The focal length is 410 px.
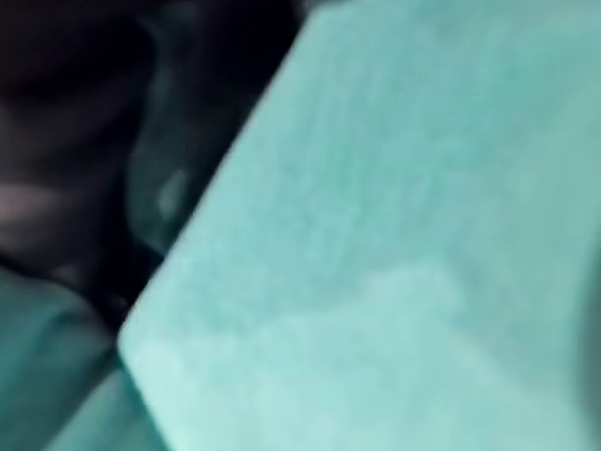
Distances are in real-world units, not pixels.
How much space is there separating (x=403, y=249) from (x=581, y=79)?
3.7cm

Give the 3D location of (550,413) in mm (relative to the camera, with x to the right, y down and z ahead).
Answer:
(33, 25, 58)

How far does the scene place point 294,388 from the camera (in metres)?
0.07

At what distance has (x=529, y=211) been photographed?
6.9 centimetres

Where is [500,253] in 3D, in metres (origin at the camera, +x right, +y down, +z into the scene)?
(0.031, 0.005, 0.069)

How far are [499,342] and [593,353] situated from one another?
0.01 meters

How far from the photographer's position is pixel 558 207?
67 millimetres

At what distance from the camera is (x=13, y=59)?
0.06 meters

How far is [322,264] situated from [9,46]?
0.06 metres

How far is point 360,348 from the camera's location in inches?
2.87

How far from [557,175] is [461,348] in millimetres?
31

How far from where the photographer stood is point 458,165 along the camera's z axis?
0.240 feet

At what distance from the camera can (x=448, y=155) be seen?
0.07 meters

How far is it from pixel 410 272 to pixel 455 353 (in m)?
0.01

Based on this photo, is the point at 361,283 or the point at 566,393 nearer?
the point at 566,393

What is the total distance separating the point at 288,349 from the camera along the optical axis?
0.252 feet

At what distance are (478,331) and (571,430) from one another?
0.67 inches

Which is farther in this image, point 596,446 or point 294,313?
point 294,313

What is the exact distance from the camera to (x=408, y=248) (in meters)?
0.07

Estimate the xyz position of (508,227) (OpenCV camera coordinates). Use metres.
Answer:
(0.033, 0.000, 0.069)
